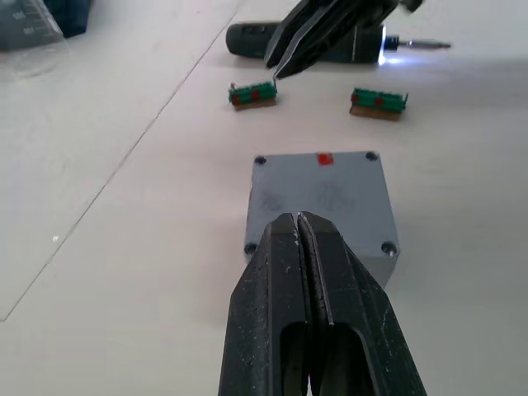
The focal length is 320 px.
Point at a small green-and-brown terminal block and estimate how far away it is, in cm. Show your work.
Position in the image: (369, 103)
Opposite edges: (351, 101), (405, 107)
Size in pixels = √((405 - 351)² + (107 - 101)²) = 54 px
Real size ≈ 4.5 cm
Distance = focal length · real size / size in pixels = 320 · 4.5 / 54 = 26.7 cm
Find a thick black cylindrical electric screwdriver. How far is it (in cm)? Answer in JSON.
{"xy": [246, 39], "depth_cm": 34.1}
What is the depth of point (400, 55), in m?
0.331
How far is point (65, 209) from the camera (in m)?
0.261
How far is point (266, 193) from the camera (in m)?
0.182
